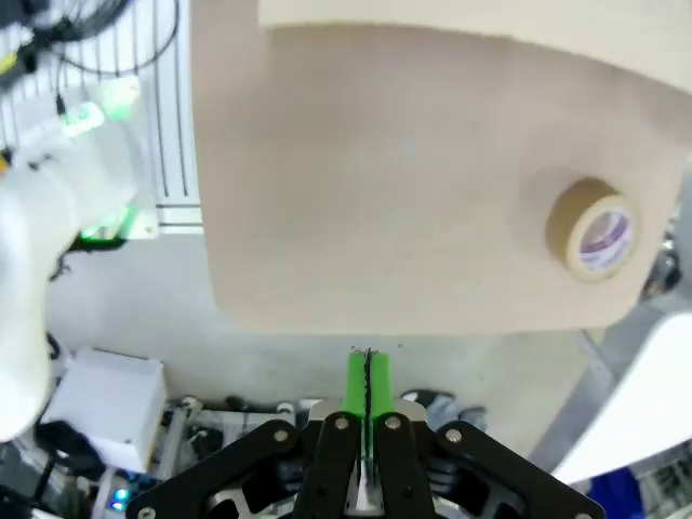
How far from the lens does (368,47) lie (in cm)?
30.7

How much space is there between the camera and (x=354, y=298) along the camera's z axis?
449 millimetres

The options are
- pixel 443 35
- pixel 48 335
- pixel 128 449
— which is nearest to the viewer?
pixel 443 35

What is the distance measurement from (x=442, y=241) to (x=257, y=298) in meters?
0.217

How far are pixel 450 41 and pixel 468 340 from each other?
5.346 ft

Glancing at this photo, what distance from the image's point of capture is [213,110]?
0.327 m

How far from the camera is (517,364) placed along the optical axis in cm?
190.4

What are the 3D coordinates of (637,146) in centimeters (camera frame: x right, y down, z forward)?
(34.7, -14.8, 36.2)

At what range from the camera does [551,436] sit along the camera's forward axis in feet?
7.552

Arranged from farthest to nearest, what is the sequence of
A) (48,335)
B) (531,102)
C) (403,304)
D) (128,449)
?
(48,335) > (128,449) > (403,304) > (531,102)

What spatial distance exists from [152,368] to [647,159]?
6.330 feet

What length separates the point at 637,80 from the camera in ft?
1.044

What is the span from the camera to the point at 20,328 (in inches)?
10.12

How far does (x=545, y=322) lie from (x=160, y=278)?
1389 millimetres

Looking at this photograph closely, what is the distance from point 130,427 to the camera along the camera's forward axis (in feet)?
4.547

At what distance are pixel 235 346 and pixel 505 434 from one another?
5.941 ft

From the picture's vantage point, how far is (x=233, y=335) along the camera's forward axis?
5.290 feet

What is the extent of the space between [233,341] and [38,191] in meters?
1.409

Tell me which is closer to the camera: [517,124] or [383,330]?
[517,124]

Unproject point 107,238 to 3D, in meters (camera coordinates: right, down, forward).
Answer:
(-0.357, -0.047, 0.507)

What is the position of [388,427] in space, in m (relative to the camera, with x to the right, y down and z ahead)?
(0.011, 0.044, 0.102)

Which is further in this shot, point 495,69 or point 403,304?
point 403,304

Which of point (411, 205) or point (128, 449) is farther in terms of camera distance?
point (128, 449)
